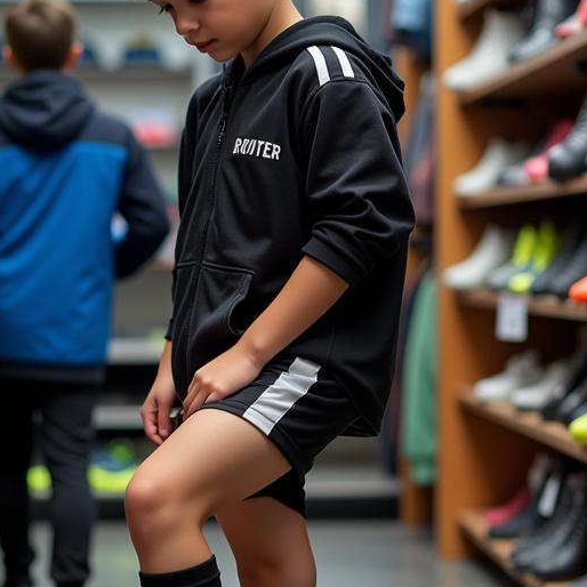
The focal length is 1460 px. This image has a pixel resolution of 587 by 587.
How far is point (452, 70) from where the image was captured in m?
4.77

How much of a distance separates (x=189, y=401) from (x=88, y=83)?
558 cm

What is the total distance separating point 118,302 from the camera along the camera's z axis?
23.5ft

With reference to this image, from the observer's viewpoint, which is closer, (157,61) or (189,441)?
(189,441)

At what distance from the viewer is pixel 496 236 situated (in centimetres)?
467

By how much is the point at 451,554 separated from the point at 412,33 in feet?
6.23

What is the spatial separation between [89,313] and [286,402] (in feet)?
5.92

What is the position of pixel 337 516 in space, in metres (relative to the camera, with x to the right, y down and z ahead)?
(0.17, 0.86, 5.64)

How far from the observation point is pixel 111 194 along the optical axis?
382cm

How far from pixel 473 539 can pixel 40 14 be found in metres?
2.26

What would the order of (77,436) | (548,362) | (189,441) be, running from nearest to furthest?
(189,441)
(77,436)
(548,362)

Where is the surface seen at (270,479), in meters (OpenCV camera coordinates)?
(-0.03, 0.26, 2.02)

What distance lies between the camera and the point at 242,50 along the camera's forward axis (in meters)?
2.19

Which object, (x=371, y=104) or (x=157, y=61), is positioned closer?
(x=371, y=104)

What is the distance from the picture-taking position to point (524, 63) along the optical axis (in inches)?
158

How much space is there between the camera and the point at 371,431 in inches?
84.8

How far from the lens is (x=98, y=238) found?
150 inches

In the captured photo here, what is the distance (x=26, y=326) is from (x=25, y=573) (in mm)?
733

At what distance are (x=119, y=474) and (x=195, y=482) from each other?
12.8ft

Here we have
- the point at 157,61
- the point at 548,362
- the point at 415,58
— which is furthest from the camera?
the point at 157,61

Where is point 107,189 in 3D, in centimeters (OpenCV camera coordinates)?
(-48, -27, 381)

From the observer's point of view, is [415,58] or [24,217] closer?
[24,217]

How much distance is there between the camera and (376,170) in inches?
79.7
